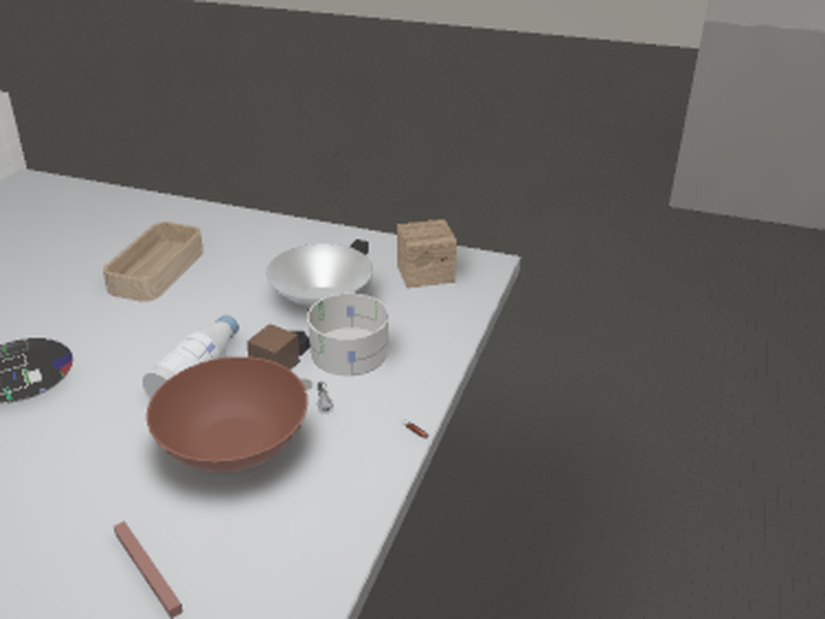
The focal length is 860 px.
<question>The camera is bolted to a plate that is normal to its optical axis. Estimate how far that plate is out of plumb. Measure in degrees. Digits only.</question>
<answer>34</answer>
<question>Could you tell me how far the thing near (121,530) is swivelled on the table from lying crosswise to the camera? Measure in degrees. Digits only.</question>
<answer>50</answer>
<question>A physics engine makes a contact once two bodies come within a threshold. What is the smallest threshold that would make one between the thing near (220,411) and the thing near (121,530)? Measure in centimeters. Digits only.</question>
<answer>7.9</answer>
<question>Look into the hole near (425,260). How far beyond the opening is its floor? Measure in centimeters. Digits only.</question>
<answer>0.7</answer>
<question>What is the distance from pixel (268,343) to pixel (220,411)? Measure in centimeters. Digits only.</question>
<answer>10.5</answer>
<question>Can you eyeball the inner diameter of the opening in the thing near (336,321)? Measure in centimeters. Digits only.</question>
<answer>10.0</answer>
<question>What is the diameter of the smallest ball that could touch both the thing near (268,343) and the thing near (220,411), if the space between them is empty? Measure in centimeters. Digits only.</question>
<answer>3.0</answer>
